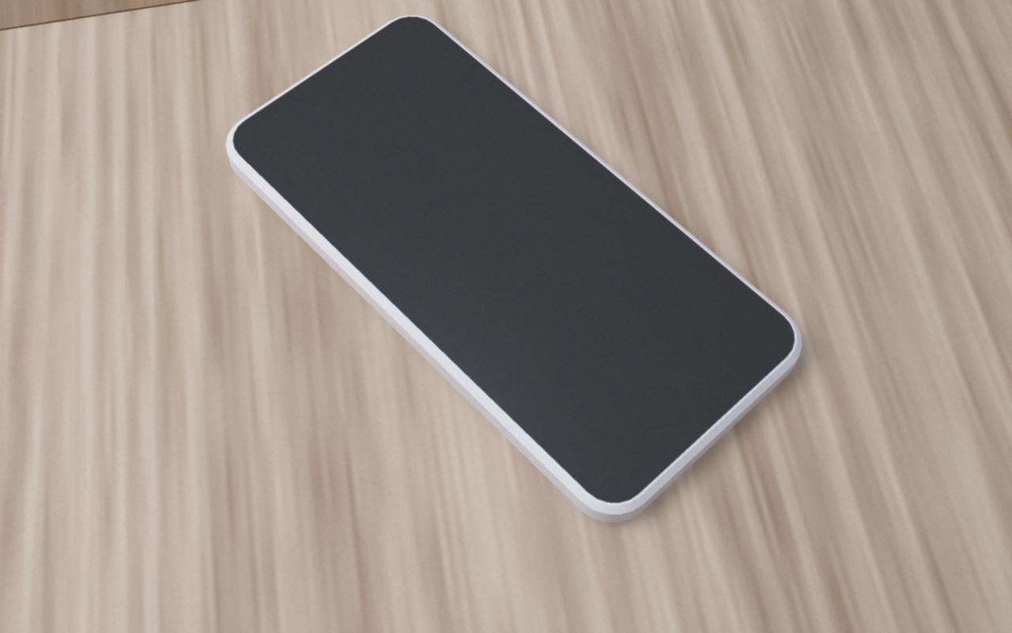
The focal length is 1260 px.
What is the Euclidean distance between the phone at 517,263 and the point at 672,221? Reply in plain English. Around 4.1 cm, point to point.
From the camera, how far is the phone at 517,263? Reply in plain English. Around 31.0 cm.
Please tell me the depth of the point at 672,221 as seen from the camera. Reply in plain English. About 31.8 cm.
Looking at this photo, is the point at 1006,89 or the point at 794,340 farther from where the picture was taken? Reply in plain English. The point at 1006,89, it's more distant.
